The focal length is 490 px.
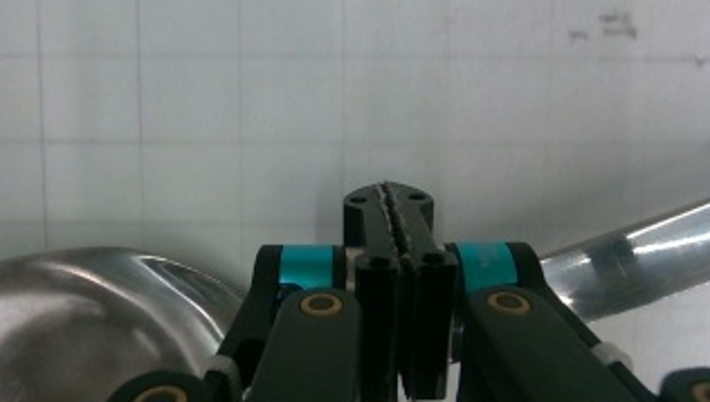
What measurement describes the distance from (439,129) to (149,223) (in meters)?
0.07

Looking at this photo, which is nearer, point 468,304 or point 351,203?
point 468,304

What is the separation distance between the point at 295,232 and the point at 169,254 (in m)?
0.03

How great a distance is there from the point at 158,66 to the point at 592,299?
0.10 meters

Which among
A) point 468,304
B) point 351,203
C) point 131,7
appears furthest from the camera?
point 131,7

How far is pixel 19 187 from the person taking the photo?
0.372 feet

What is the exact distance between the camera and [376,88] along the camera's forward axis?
11.5cm

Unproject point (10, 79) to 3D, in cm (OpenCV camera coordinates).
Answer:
(-8.2, -2.9, 11.1)

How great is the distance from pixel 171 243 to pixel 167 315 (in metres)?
0.02

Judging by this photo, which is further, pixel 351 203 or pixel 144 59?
pixel 144 59

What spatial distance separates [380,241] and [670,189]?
8.3 centimetres

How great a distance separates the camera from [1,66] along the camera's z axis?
0.11 metres

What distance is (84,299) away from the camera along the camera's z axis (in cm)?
9.9

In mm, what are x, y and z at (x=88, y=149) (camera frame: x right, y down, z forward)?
(-63, -12, 113)

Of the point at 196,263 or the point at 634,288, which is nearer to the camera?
the point at 634,288

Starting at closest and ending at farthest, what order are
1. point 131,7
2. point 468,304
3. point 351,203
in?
point 468,304 → point 351,203 → point 131,7

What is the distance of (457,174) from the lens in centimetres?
11.7

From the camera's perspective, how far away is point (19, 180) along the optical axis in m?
0.11

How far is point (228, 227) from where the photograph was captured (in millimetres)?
116

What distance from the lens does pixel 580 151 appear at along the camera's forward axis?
0.12 metres

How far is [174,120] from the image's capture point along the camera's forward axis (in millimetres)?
113

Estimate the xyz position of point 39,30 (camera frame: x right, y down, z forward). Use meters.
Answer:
(-0.074, -0.040, 0.111)

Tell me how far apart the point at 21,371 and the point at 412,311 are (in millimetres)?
86
